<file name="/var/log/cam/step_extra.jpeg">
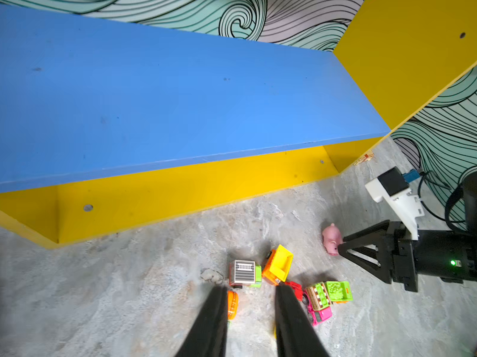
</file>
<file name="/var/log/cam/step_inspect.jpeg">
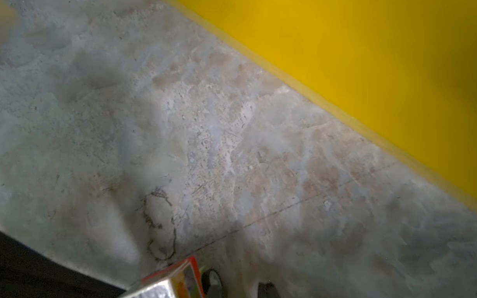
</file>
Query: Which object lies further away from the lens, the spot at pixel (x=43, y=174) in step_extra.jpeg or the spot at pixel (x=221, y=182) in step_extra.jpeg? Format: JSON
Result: {"estimate": "spot at pixel (x=221, y=182) in step_extra.jpeg"}
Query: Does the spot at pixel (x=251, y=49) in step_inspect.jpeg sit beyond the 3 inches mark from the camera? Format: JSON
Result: {"estimate": true}
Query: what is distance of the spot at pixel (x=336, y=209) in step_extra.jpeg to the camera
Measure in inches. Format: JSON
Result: {"estimate_in": 15.7}
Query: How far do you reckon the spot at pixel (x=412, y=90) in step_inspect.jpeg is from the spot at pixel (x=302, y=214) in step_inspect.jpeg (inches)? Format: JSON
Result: {"estimate_in": 2.7}
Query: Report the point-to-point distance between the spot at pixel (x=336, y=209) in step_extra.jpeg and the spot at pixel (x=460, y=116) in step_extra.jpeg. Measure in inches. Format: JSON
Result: {"estimate_in": 17.7}
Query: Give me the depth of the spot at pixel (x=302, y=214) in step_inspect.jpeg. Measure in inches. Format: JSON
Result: {"estimate_in": 4.8}
